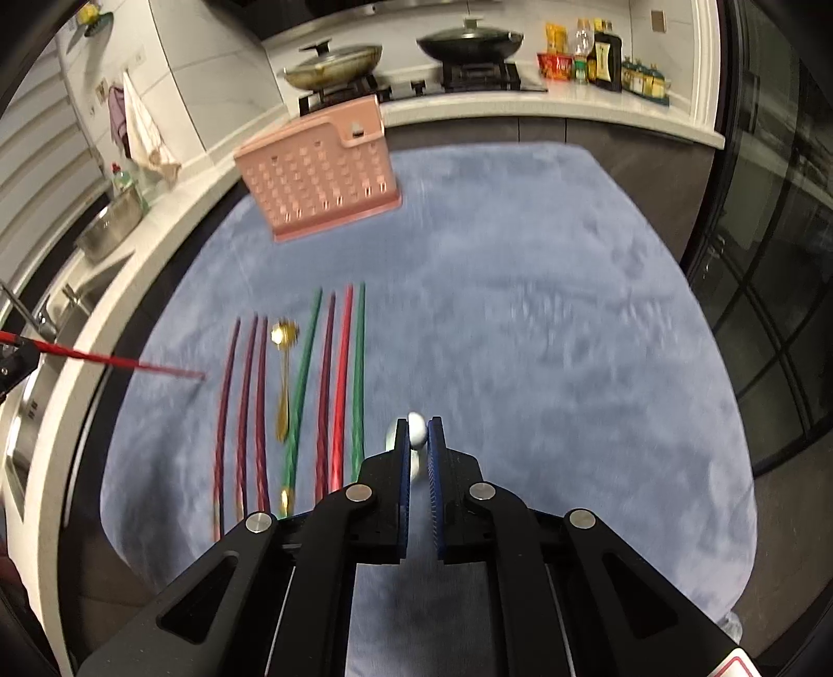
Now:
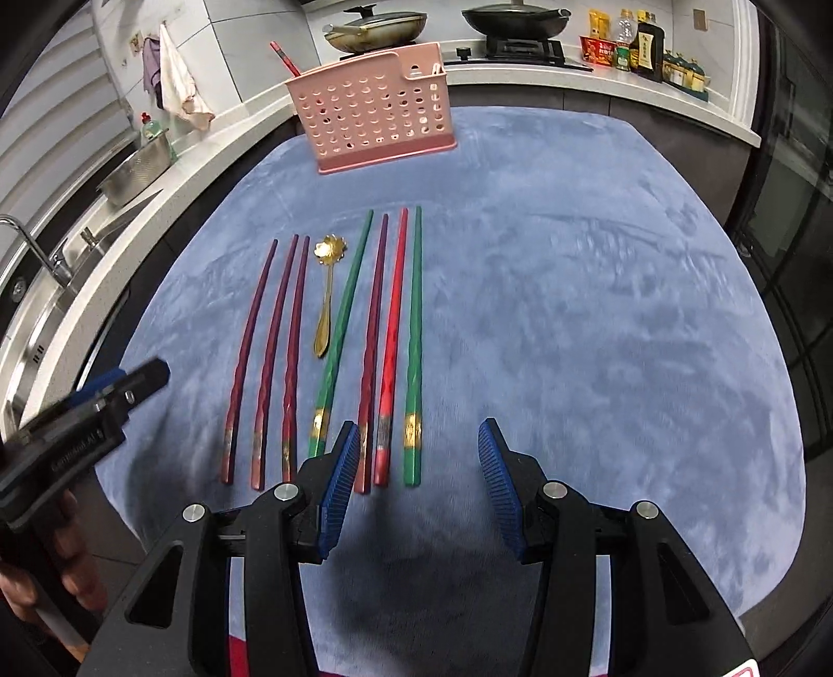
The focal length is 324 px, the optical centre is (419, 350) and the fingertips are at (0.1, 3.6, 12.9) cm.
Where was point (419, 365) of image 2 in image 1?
[361, 450]
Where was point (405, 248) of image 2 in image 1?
[350, 330]
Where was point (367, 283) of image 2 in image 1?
[318, 368]
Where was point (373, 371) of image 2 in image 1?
[324, 456]
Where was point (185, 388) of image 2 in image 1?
[175, 462]
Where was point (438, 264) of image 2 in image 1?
[378, 346]
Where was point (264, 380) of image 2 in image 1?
[239, 460]
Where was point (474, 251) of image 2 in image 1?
[411, 331]
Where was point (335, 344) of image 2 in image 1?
[293, 430]
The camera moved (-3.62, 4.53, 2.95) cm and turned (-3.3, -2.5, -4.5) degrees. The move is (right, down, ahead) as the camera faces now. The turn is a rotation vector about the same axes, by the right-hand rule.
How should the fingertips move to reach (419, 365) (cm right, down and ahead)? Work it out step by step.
Same point in image 1: (361, 450)
Lens distortion: too large to triangulate
Depth ≈ 19.5 cm
Right of the camera = (x − centre x) × depth / focal length = (419 − 419) × 19.5 / 324 = 0.0 cm
Down from the camera = (y − centre y) × depth / focal length = (365 − 350) × 19.5 / 324 = 0.9 cm
From the fingertips = (right, down, depth) − fingertips = (0.0, 0.9, 19.5) − (0.1, 3.6, 12.9) = (-0.1, -2.7, 6.6) cm
Between the fingers? no
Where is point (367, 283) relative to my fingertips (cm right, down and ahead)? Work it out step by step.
Same point in image 1: (318, 368)
Lens distortion: small
Corrected for the turn = (318, 368) rotated by (3.3, 2.5, 4.5) degrees = (333, 342)
Parallax in y = 342 − 283 = 59 px
Pixels from centre = 342 − 350 = -8 px
Depth = (focal length × move down − pixels from centre × move ahead) / parallax = (324 × 4.53 − (-8) × 2.95) / 59 = (1467.72 − (-23.6)) / 59 = 1491.32 / 59 = 25.3 cm
Right of the camera ≈ -4.1 cm
Down from the camera ≈ -5.4 cm
From the fingertips = (right, down, depth) − fingertips = (-4.1, -5.4, 25.3) − (0.1, 3.6, 12.9) = (-4.2, -9.0, 12.4) cm
Between the fingers? no
